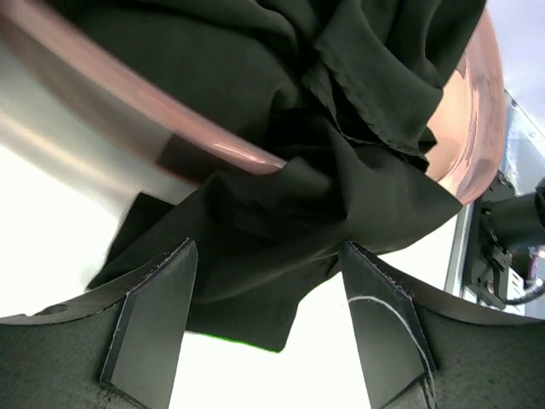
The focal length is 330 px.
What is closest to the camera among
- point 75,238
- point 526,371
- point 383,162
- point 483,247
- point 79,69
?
point 526,371

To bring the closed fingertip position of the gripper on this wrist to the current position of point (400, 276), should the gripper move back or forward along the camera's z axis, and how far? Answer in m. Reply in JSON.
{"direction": "back", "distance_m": 0.049}

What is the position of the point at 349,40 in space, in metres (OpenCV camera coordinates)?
(0.041, -0.090, 0.177)

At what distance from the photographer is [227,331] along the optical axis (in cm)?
21.5

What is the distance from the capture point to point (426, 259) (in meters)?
0.343

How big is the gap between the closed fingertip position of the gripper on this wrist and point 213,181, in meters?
0.047

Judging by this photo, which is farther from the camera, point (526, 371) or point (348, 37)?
point (348, 37)

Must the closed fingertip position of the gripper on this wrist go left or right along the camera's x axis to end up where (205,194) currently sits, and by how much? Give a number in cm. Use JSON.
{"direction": "left", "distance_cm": 3.4}

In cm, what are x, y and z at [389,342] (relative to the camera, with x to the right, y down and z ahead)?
(3.2, 3.7, 9.1)

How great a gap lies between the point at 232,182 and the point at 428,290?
96 mm

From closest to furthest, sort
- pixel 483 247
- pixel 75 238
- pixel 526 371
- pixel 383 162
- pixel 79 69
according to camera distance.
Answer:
pixel 526 371, pixel 79 69, pixel 383 162, pixel 75 238, pixel 483 247

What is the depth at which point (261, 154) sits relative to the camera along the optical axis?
142 mm

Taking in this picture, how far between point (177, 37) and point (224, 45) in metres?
0.023

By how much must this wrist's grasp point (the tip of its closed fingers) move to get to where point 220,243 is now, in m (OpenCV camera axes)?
(-0.029, 0.002, 0.045)

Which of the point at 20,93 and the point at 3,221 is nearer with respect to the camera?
the point at 3,221

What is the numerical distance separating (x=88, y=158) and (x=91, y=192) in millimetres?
23

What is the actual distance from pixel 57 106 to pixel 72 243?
88 mm

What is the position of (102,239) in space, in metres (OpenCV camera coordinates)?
(-0.103, 0.019, 0.198)

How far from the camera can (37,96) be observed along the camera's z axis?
0.202m

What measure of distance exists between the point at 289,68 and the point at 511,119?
1.789 feet

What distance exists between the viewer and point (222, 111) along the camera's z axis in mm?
163

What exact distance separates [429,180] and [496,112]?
0.145 m

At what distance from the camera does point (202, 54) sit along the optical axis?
0.535 ft

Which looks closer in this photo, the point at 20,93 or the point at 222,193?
the point at 222,193

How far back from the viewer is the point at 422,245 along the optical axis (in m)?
0.347

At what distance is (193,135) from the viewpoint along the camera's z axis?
0.131 m

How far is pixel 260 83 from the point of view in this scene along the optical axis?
0.167 meters
